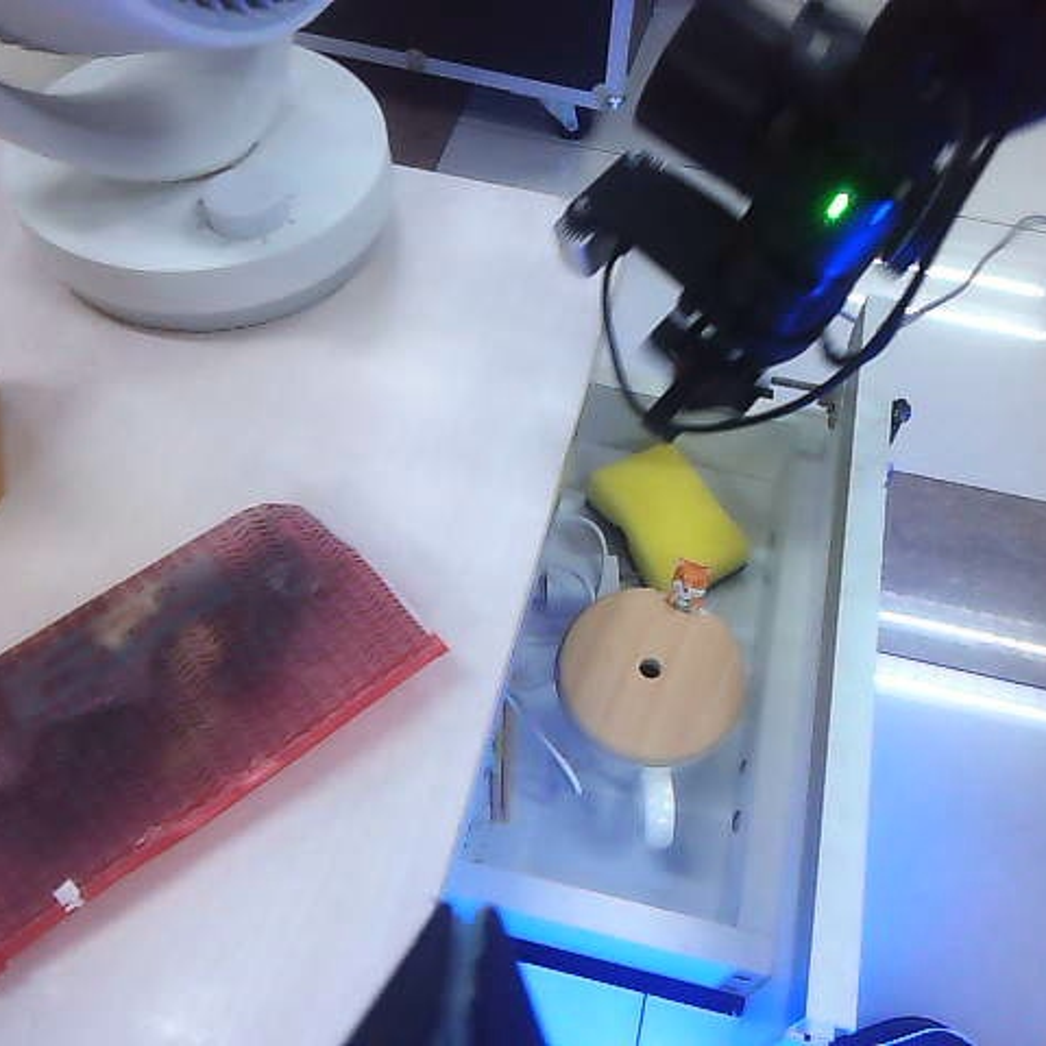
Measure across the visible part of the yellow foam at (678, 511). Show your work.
Physical size ≈ 6.4 cm
Edge pixels: (631, 545), (707, 491)
Size in pixels = √((707 − 631)² + (545 − 491)²) = 93 px
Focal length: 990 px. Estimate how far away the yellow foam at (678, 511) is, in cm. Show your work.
Distance from the camera = focal length × physical size / size in pixels = 990 × 6.4 / 93 = 68.1 cm
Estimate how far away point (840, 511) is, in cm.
55.5
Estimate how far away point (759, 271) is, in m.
0.424
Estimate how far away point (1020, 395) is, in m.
1.566
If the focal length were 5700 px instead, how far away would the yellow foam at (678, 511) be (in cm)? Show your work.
Distance from the camera = focal length × physical size / size in pixels = 5700 × 6.4 / 93 = 392.3 cm
